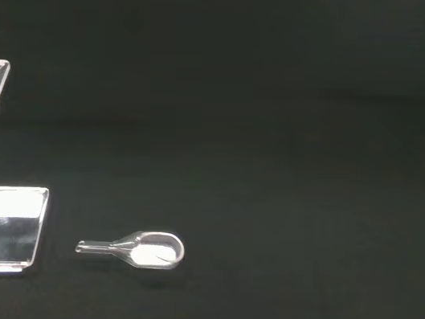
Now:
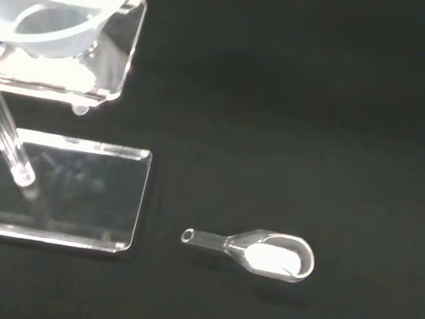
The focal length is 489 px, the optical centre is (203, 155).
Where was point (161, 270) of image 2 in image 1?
[61, 277]
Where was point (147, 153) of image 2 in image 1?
[44, 189]
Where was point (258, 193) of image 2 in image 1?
[140, 207]
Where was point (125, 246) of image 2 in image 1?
[28, 263]
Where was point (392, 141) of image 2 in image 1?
[246, 154]
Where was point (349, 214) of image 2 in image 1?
[214, 212]
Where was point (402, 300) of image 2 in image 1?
[258, 270]
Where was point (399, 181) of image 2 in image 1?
[253, 183]
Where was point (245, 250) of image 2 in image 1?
[130, 251]
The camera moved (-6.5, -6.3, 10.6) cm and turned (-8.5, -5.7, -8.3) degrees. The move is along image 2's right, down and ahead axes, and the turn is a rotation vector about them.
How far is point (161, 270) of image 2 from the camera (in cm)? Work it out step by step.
Same point in image 1: (61, 277)
Lens distortion: small
Without the rotation = (61, 277) rotated by (8.5, 5.7, 8.3) degrees = (105, 183)
Shift in y = 183 − 270 = -87 px
Pixels from centre = 183 − 155 = 28 px
Depth = (focal length × move down − pixels from centre × move ahead) ÷ shift = (489 × (-6.3) − 28 × 10.6) ÷ (-87) = (-3080.7 − 296.8) ÷ (-87) = -3377.5 ÷ (-87) = 38.8 cm
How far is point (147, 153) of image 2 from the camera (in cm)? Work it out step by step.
Same point in image 1: (44, 189)
Lens distortion: small
Without the rotation = (44, 189) rotated by (8.5, 5.7, 8.3) degrees = (98, 97)
Shift in y = 97 − 153 = -56 px
Pixels from centre = 97 − 155 = -58 px
Depth = (focal length × move down − pixels from centre × move ahead) ÷ shift = (489 × (-6.3) − (-58) × 10.6) ÷ (-56) = (-3080.7 − (-614.8)) ÷ (-56) = -2465.9 ÷ (-56) = 44.0 cm
